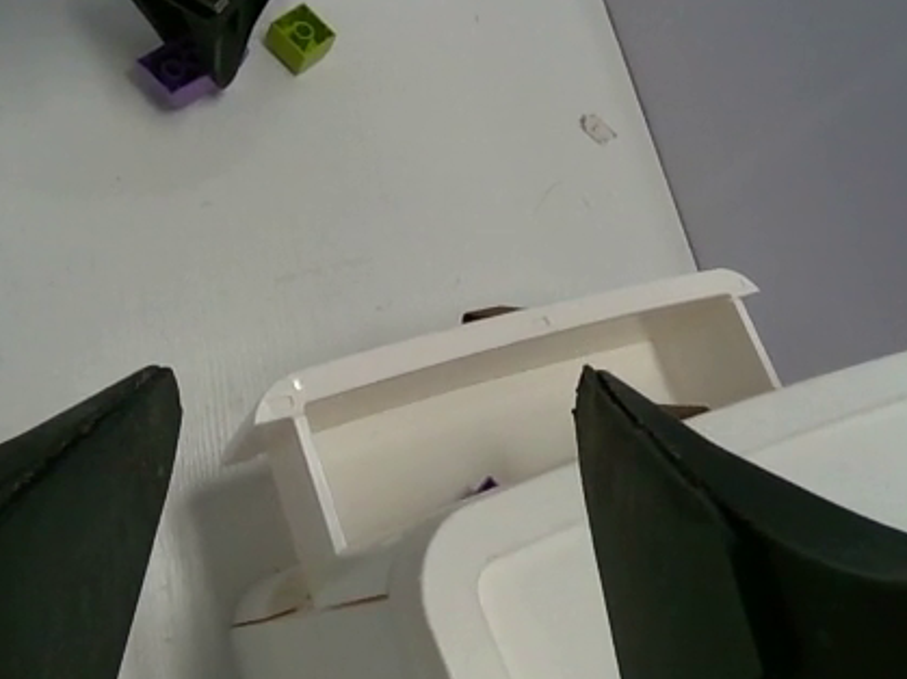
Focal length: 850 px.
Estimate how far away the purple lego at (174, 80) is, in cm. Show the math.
Real size ~ 3.6 cm
Opposite edges: (158, 50), (188, 105)
Size in pixels = sqrt((188 - 158)**2 + (105 - 50)**2) = 63 px
Depth = focal length * real size / size in pixels = 850 * 3.6 / 63 = 48.6 cm
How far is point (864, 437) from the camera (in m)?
0.29
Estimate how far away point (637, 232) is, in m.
0.62
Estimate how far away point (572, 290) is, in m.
0.58
